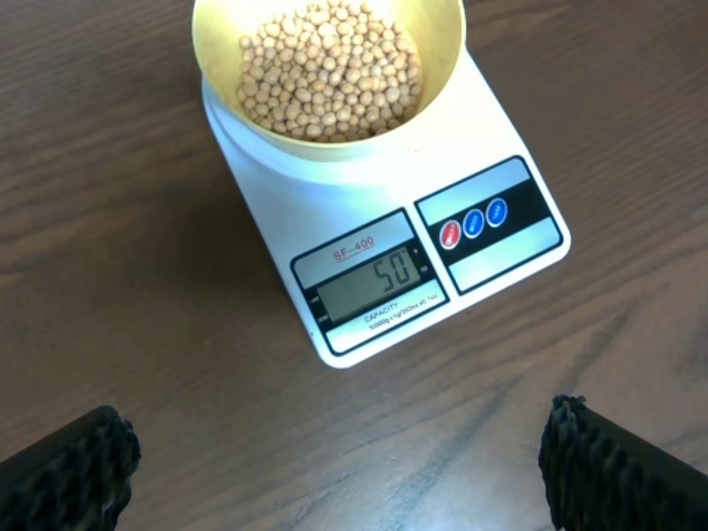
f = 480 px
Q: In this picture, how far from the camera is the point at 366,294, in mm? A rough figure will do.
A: 247
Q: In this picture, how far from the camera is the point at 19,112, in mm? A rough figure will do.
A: 278
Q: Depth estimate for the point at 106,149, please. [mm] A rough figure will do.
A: 276
